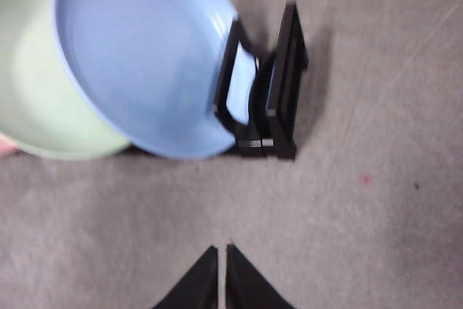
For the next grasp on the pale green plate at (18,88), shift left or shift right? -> left
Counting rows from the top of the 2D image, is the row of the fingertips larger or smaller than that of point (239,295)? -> smaller
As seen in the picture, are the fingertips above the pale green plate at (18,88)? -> no
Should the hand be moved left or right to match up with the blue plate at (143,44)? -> left
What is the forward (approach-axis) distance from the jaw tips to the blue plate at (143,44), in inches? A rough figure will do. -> about 9in
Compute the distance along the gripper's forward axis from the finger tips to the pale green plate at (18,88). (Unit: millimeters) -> about 257mm
